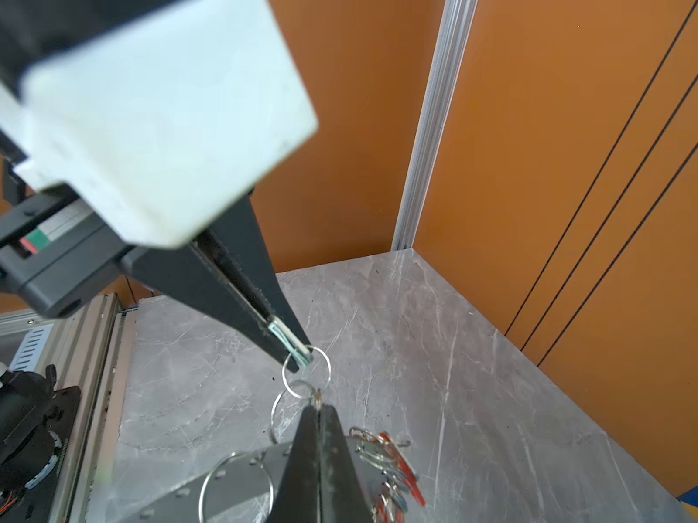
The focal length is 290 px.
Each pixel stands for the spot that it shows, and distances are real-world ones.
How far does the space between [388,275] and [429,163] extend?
11.03 inches

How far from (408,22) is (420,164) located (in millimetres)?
277

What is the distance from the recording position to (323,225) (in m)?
0.733

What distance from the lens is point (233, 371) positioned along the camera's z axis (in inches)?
19.40

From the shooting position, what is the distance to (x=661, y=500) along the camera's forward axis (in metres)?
0.453

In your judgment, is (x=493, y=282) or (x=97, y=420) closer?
(x=97, y=420)

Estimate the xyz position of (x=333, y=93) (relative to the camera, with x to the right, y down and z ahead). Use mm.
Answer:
(-35, -315, 575)

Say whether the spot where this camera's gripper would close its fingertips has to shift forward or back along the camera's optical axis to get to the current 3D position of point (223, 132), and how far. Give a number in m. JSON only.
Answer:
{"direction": "back", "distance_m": 0.060}

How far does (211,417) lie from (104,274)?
42.7cm

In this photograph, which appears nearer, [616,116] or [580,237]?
[616,116]

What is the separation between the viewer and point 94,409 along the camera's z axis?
425 millimetres

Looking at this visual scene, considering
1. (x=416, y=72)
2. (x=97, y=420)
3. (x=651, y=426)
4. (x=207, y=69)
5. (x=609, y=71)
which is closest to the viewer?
(x=207, y=69)

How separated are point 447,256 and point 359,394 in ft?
1.333

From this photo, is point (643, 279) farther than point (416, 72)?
No

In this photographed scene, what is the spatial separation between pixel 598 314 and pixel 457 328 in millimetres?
222

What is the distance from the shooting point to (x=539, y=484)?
0.441m

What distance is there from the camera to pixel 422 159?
29.06 inches

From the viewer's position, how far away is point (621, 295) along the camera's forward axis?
1.542 ft

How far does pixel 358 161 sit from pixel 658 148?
46.4 cm

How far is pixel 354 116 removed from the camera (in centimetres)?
62.2

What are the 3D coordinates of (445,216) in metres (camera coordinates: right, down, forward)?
(0.229, -0.105, 0.744)

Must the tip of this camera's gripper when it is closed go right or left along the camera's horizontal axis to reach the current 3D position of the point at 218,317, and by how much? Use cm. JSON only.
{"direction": "left", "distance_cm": 3.7}

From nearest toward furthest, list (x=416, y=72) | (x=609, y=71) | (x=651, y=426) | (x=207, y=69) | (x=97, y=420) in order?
(x=207, y=69), (x=97, y=420), (x=609, y=71), (x=651, y=426), (x=416, y=72)

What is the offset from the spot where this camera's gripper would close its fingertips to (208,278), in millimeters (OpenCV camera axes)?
(-39, -42, 5)

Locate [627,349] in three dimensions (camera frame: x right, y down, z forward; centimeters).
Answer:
(39.8, 11.8, 47.6)

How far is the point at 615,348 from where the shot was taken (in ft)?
1.603

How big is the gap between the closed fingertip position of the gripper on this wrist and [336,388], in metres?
0.431
